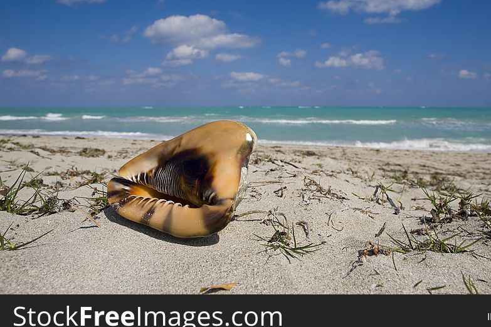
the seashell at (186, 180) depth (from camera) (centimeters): 46.2
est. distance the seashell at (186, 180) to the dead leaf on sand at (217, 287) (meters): 0.142
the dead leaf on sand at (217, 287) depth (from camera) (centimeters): 36.8
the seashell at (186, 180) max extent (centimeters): 18.8
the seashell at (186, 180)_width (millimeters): 126
